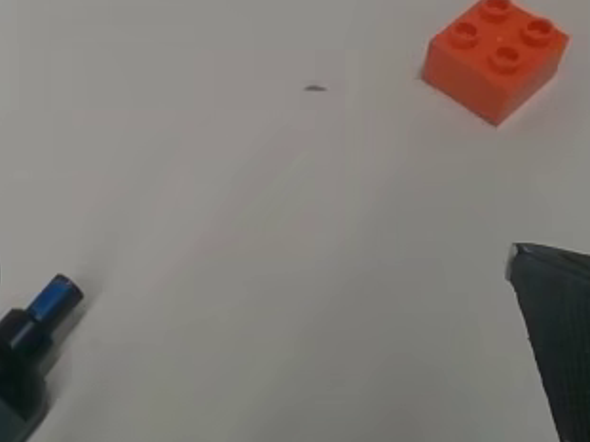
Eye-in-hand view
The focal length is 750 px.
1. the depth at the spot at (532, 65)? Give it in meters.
About 0.237 meters from the camera.
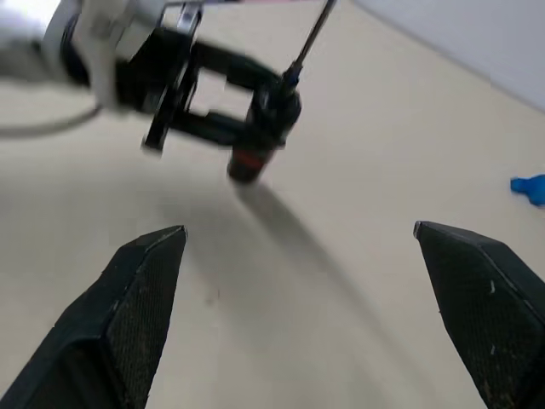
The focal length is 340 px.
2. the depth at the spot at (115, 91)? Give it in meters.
About 0.211 meters from the camera.
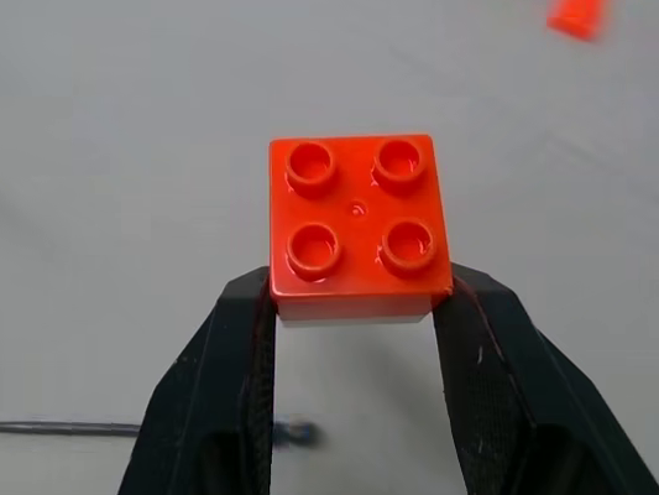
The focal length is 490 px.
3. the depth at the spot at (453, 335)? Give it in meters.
About 0.087 meters from the camera.
